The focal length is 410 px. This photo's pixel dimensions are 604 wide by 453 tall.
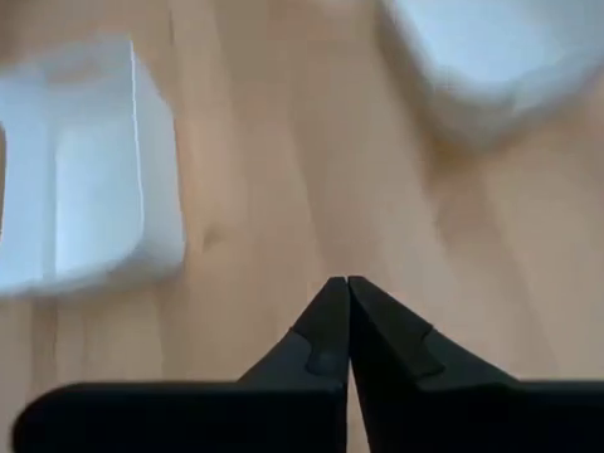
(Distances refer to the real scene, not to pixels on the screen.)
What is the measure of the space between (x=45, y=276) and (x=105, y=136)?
0.454 feet

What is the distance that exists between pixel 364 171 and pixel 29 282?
284 mm

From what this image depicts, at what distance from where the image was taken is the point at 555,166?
30.5 centimetres

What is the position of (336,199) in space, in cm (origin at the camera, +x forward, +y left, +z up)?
(33.1, -2.8, 2.2)

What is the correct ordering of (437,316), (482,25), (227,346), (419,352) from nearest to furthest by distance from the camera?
1. (419,352)
2. (437,316)
3. (227,346)
4. (482,25)

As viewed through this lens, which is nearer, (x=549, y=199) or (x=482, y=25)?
(x=549, y=199)

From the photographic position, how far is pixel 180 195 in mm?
346

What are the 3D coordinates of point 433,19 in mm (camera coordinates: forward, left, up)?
(355, -115, 182)

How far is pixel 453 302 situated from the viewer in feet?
0.961

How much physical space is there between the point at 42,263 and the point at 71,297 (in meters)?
0.044

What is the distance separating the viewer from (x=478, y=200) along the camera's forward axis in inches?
12.17

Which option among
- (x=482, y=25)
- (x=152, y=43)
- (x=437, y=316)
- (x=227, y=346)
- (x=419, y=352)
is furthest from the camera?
(x=152, y=43)

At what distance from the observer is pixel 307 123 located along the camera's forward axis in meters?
0.355

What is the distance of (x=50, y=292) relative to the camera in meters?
0.346

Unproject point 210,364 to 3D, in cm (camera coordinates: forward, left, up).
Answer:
(31.4, 7.0, -10.6)

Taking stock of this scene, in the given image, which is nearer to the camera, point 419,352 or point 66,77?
point 419,352

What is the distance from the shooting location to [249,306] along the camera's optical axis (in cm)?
32.1

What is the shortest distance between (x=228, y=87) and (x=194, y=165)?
82 mm

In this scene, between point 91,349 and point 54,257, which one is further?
point 54,257

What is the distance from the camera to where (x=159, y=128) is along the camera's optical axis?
12.69 inches

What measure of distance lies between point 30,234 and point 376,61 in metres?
0.351

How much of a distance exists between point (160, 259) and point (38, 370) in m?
0.152

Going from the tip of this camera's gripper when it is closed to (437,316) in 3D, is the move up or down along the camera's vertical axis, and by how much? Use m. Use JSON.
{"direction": "down", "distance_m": 0.046}

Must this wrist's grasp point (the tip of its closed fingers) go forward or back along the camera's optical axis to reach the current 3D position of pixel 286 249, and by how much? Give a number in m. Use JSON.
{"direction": "forward", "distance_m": 0.218}

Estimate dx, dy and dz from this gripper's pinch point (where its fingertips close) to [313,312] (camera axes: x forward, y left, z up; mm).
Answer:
(-28, 9, 1)

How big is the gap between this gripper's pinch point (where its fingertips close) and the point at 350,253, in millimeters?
210

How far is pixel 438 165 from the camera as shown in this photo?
12.70 inches
